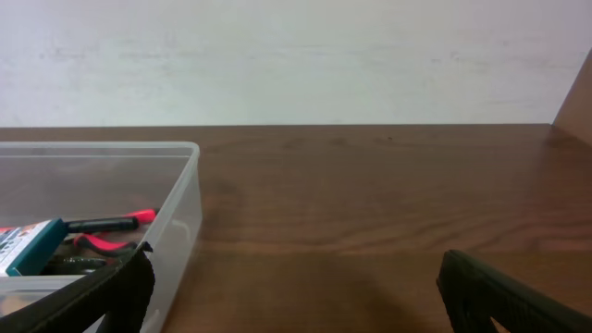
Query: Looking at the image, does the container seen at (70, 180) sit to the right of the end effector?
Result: no
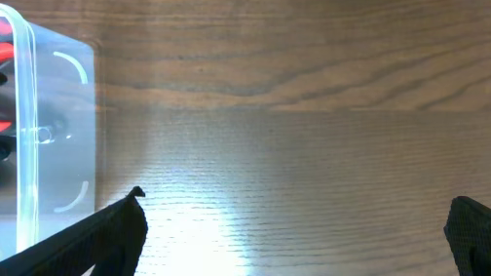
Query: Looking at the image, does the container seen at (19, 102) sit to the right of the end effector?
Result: no
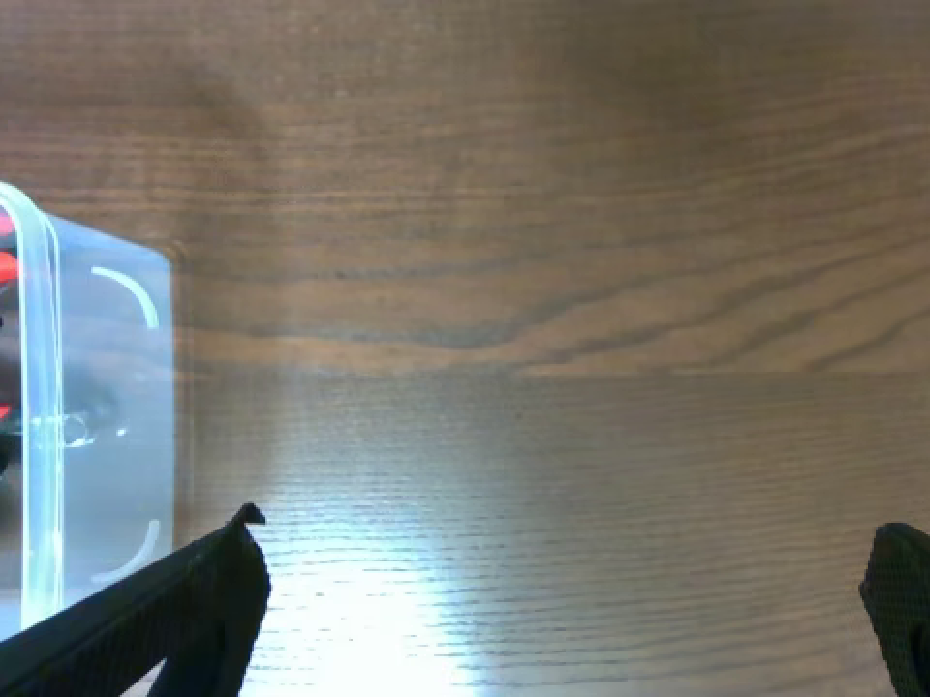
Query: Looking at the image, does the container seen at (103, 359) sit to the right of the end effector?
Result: no
